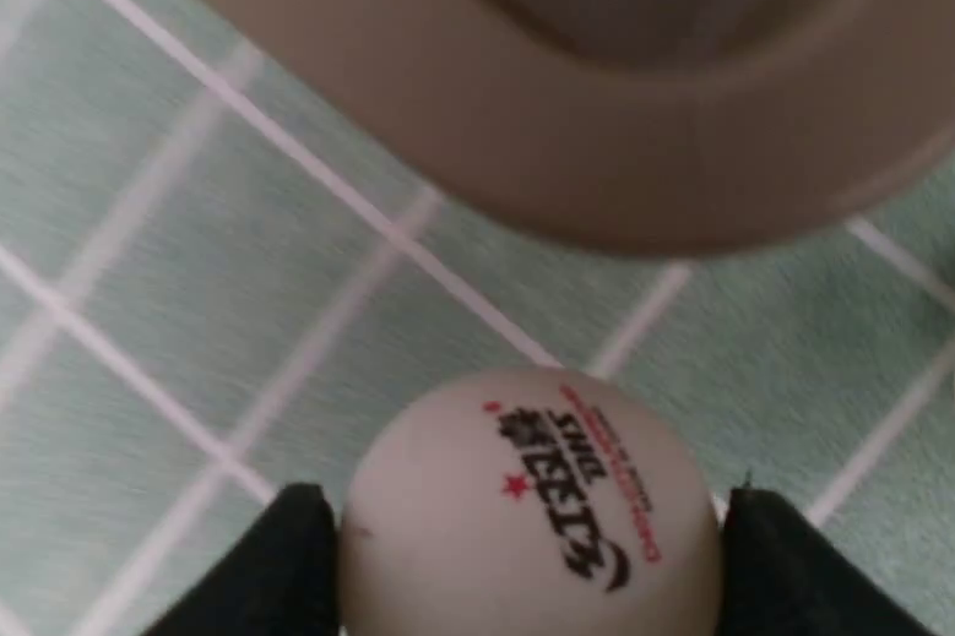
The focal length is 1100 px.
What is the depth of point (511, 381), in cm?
11.0
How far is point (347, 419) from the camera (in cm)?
17.8
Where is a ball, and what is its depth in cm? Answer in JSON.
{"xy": [530, 575], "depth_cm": 9.3}
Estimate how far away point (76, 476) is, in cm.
18.4
